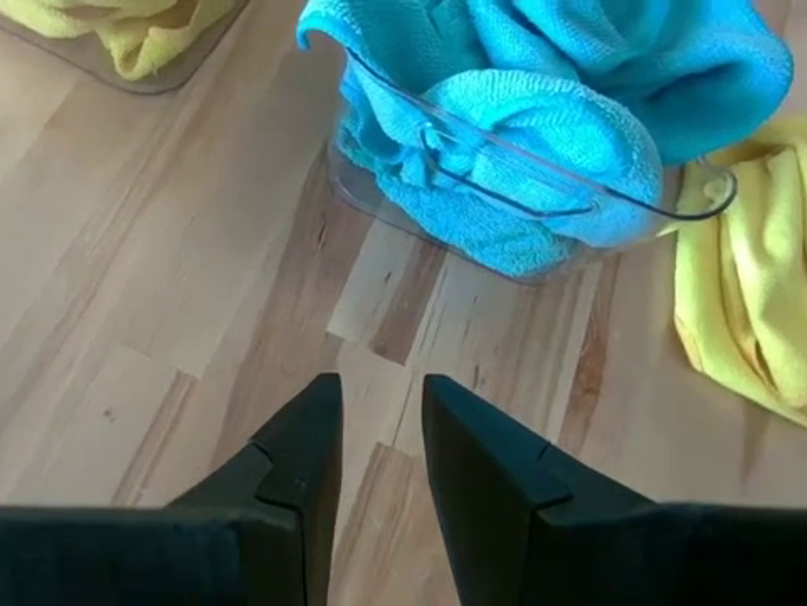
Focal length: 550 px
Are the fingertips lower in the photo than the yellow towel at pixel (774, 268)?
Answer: Yes.
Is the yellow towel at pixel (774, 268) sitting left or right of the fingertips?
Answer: Right.
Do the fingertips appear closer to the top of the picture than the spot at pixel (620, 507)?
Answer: Yes.
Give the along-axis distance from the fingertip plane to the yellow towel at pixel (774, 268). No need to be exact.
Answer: 0.19 m.
